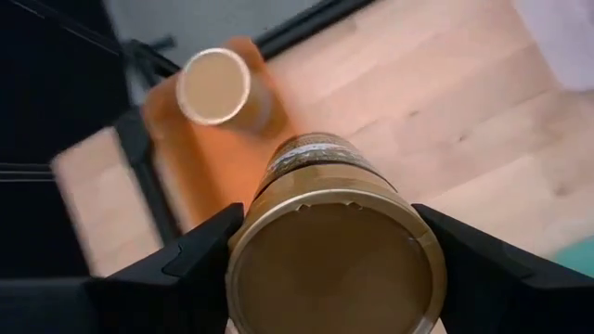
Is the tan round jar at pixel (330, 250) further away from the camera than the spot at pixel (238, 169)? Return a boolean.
False
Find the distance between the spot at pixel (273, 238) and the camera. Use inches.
3.0 in.
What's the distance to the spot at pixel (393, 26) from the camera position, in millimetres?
302 mm.
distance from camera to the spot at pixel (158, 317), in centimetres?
5.6 cm.
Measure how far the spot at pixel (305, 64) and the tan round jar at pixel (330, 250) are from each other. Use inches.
10.9 in.
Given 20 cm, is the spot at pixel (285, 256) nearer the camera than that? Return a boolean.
True
